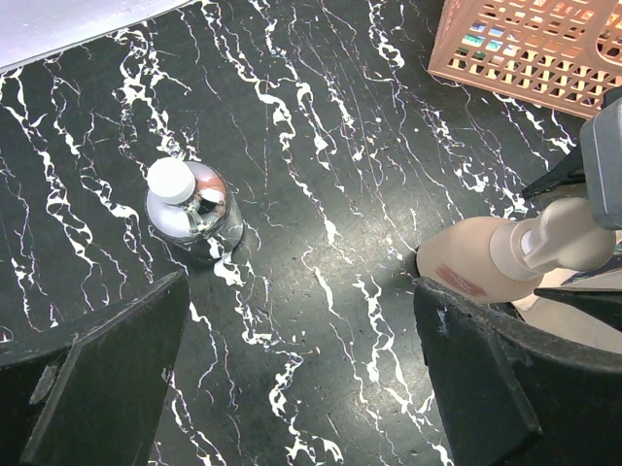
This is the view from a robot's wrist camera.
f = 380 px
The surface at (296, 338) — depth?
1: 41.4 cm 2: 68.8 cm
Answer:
1
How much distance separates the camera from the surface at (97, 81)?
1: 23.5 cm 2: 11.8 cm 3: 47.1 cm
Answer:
3
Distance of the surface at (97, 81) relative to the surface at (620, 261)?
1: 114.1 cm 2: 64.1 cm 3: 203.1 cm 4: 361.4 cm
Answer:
2
